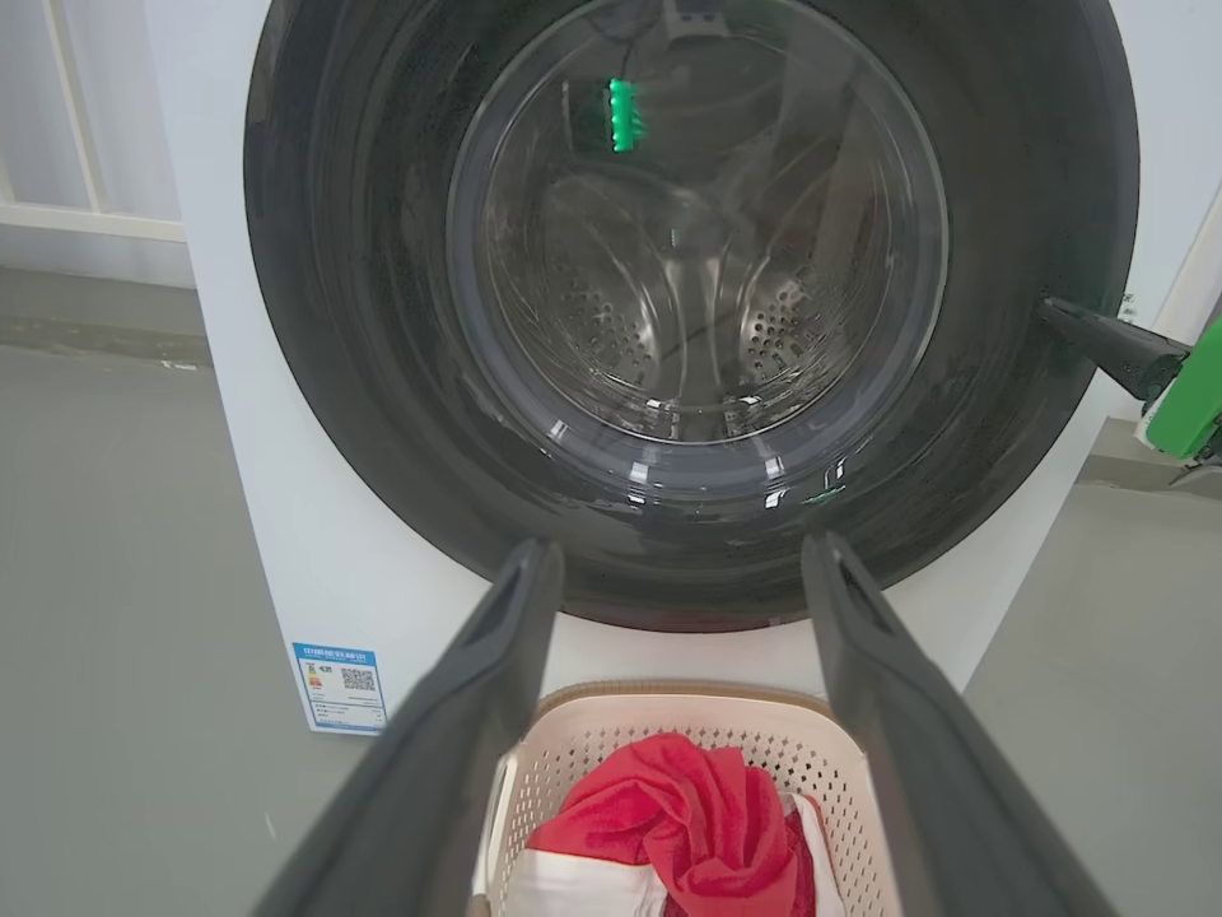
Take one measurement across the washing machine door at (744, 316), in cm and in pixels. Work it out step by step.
Real size ≈ 43.9 cm
Opposite edges: (270, 316), (1034, 316)
Size in pixels = 1034 - 270 = 764 px
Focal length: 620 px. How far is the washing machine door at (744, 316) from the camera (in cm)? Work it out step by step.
Distance = focal length × real size / size in pixels = 620 × 43.9 / 764 = 35.6 cm
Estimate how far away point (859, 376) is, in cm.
44.0
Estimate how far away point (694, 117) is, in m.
0.354
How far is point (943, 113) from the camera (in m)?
0.319
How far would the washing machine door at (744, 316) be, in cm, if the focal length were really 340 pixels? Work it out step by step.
Distance = focal length × real size / size in pixels = 340 × 43.9 / 764 = 19.5 cm
